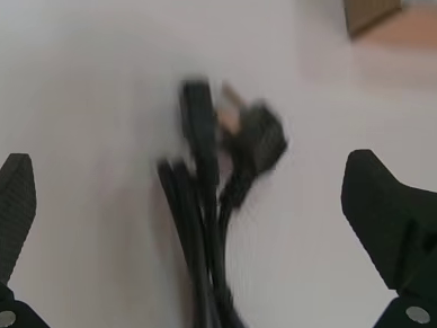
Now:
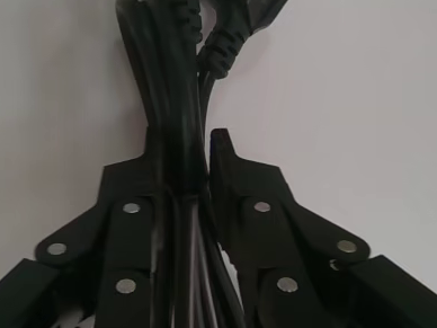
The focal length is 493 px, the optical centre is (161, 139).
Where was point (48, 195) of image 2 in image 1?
[122, 299]
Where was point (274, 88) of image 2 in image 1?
[284, 215]
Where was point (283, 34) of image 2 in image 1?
[289, 173]
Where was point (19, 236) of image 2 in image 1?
out of view
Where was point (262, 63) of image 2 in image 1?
[275, 196]
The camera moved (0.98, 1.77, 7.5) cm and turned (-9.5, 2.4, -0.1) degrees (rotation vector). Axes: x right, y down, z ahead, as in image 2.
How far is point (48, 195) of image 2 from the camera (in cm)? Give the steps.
Same point in image 1: (122, 299)
Lens distortion: small
Corrected for the turn = (122, 299) rotated by (9.5, -2.4, 0.1) degrees = (103, 213)
Disparity in x = 103 - 48 = 55 px
Pixels from centre = 103 - 161 = -58 px
Depth = (focal length · move right - pixels from centre · move ahead) / disparity = (493 · 0.98 - (-58) · 7.5) / 55 = (483.14 - (-435)) / 55 = 918.14 / 55 = 16.7 cm
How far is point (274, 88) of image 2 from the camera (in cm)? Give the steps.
Same point in image 1: (284, 215)
Lens distortion: small
Corrected for the turn = (284, 215) rotated by (9.5, -2.4, 0.1) degrees = (261, 133)
Disparity in y = 133 - 88 = 45 px
Pixels from centre = 133 - 139 = -6 px
Depth = (focal length · move down - pixels from centre · move ahead) / disparity = (493 · 1.77 - (-6) · 7.5) / 45 = (872.61 - (-45)) / 45 = 917.61 / 45 = 20.4 cm
